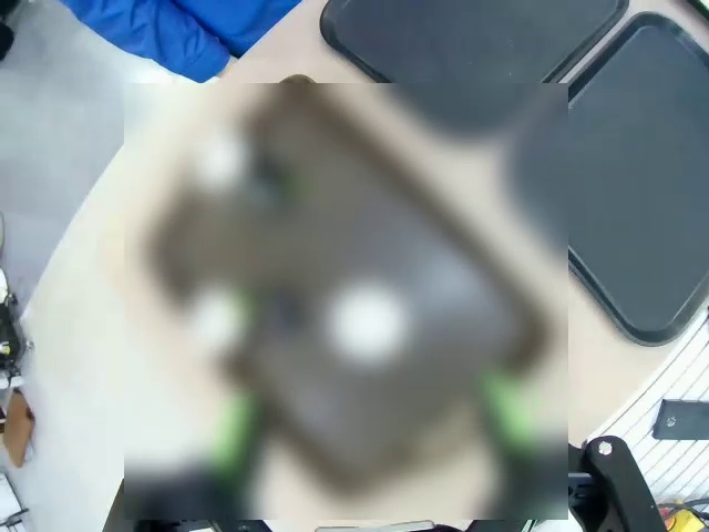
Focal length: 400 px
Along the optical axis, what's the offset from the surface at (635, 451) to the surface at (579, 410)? -10.1 centimeters
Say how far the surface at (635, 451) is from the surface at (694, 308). 26.6 centimeters
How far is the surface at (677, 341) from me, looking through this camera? 30.5 centimeters
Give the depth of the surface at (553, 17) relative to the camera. 34.5 centimeters
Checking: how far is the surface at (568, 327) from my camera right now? 34.3 centimeters
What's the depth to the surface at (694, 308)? 30.6 centimeters
